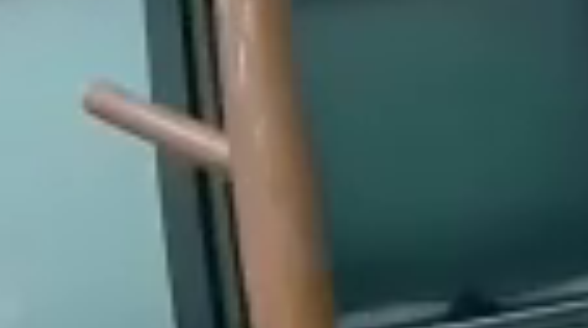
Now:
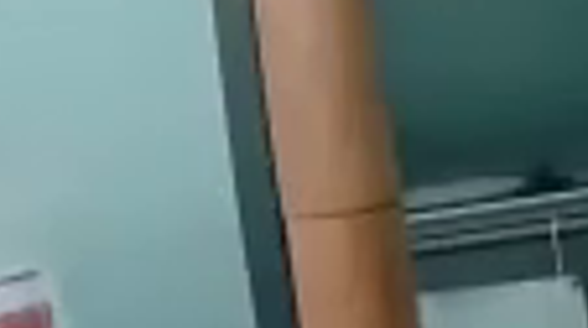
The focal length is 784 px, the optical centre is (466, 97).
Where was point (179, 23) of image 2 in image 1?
[121, 159]
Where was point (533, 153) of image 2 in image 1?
[460, 279]
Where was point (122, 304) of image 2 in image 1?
out of view
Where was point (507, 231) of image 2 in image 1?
out of view
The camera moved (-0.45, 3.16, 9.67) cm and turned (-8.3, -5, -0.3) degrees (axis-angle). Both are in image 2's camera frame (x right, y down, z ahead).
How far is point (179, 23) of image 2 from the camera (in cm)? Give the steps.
In image 1: (121, 159)
Lens distortion: too large to triangulate
Estimated depth ≈ 150.9 cm
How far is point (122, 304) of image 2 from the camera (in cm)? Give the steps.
In image 1: out of view, so can't triangulate
Estimated depth ≈ 153.0 cm
